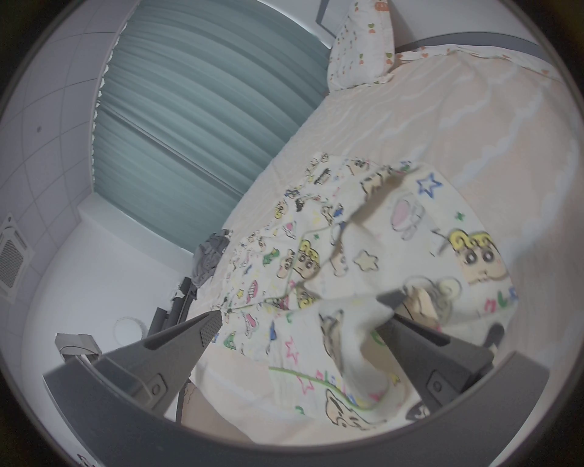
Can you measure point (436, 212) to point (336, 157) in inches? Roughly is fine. 9 inches.
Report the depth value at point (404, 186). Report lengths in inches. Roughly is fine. 5 inches.
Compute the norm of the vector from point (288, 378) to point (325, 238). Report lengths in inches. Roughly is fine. 6 inches.
